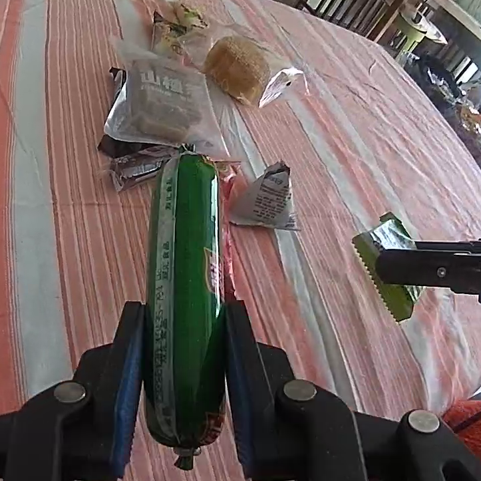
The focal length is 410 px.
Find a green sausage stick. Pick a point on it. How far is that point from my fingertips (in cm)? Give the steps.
Where the fingertips would meet: at (181, 315), depth ≈ 13.1 cm
Green sausage stick: at (185, 285), depth ≈ 11.6 cm
Ahead = object depth - fingertip depth = 11.6 - 13.1 = -1.5 cm
Right of the fingertips ≈ 0.1 cm
Down from the fingertips ≈ -1.3 cm
Distance = sqrt(ahead^2 + right^2 + down^2) = sqrt((-1.5)^2 + 0.1^2 + (-1.3)^2) = 2.0 cm
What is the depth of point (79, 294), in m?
0.226
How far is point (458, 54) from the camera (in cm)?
253.5
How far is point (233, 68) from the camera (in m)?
0.393
